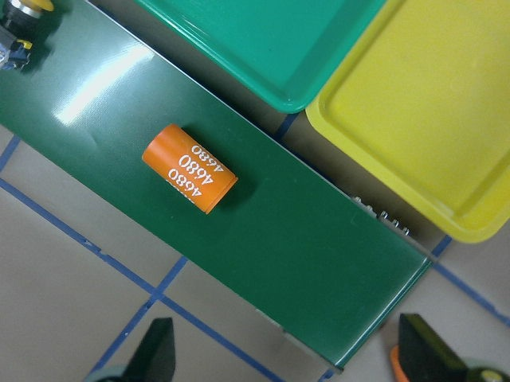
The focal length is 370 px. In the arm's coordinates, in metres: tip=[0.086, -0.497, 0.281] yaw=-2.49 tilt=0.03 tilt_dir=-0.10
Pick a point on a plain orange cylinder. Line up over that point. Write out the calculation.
Plain orange cylinder: pixel (174, 154)
Where the gripper would land: (273, 227)
Gap right in the image ≈ -0.090 m
Gap up in the image ≈ 0.076 m
Image right, in the arm's axes = (cos(yaw), sin(yaw)) = (cos(-2.49), sin(-2.49)) = (-0.795, -0.606)
Image up, in the arm's axes = (-sin(yaw), cos(yaw)) = (0.606, -0.795)
Move = gap right · image right + gap up · image up = -0.090 · (-0.795, -0.606) + 0.076 · (0.606, -0.795) = (0.118, -0.006) m
Target = tip + move = (0.086, -0.497) + (0.118, -0.006) = (0.204, -0.503) m
Distance to move = √(0.118² + (-0.006)²) = 0.118 m
Lined up before moving (within 0.02 m)? 0.118 ≥ 0.02, so no
